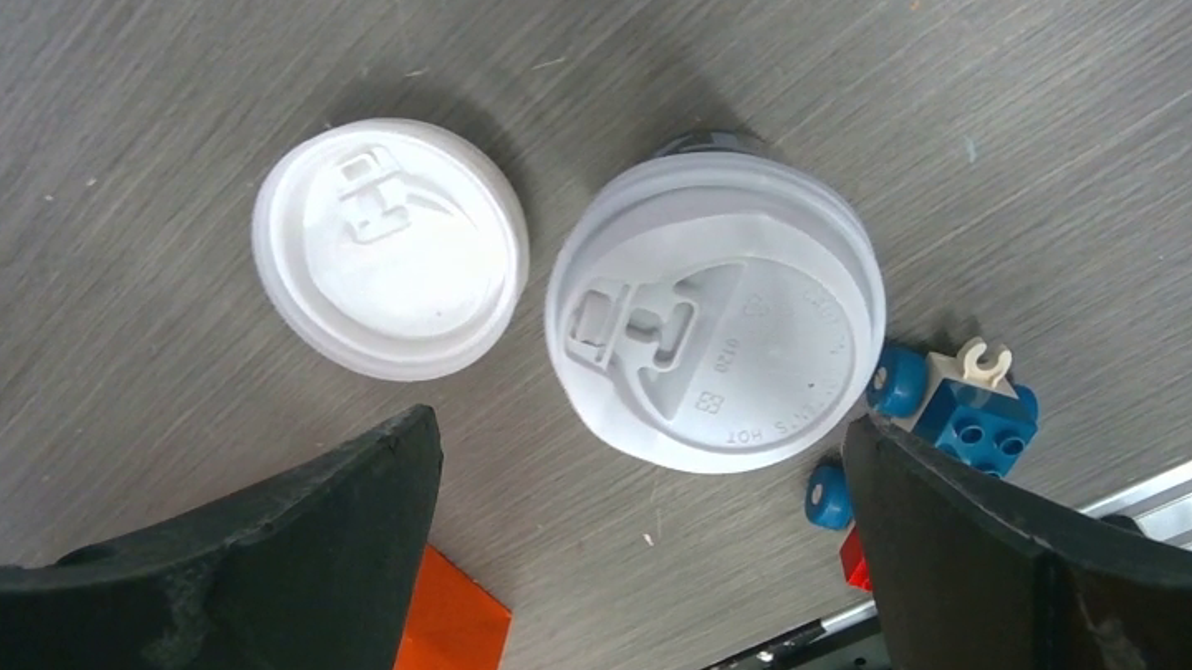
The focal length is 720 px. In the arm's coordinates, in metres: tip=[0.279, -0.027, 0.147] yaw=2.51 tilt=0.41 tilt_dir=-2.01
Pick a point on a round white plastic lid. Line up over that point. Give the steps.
Round white plastic lid: at (388, 210)
Spot straight below the gripper: (654, 348)
Gap right in the image ≈ -0.098 m
Gap up in the image ≈ 0.010 m
Image right, in the arm's axes = (cos(yaw), sin(yaw)) = (cos(2.51), sin(2.51)) = (-0.807, 0.590)
Image up, in the arm's axes = (-sin(yaw), cos(yaw)) = (-0.590, -0.807)
Move = gap right × image right + gap up × image up = -0.098 × (-0.807, 0.590) + 0.010 × (-0.590, -0.807) = (0.073, -0.066) m
New position = tip + move = (0.279, -0.027) + (0.073, -0.066) = (0.352, -0.093) m
Distance to move = √(0.073² + (-0.066)²) = 0.098 m
Lined up before the move (within 0.02 m)? 0.098 ≥ 0.02, so no
